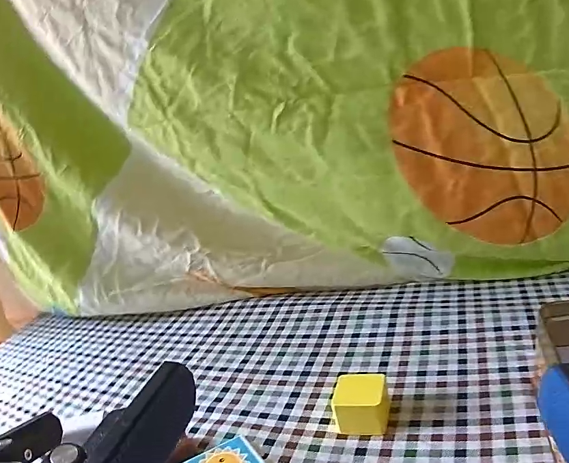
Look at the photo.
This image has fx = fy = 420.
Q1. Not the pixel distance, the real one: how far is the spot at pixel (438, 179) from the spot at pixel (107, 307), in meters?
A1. I'd say 0.360 m.

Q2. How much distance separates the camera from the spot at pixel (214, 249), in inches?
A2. Somewhere near 15.8 in.

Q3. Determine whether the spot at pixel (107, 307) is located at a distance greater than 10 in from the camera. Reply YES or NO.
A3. YES.

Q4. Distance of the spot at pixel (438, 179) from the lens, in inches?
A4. Somewhere near 11.9 in.

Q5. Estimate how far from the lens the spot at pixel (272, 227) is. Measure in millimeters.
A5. The camera is 378 mm from the spot at pixel (272, 227).

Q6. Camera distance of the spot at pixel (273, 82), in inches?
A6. Close to 12.3 in.

